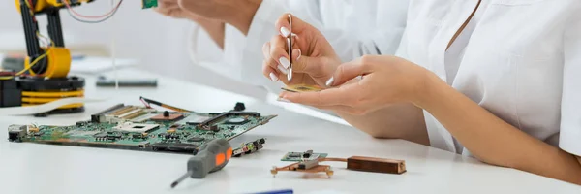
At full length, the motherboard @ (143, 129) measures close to 1 foot.
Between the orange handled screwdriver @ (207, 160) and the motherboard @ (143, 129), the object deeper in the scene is the motherboard.
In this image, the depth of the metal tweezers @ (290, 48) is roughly 4 feet.
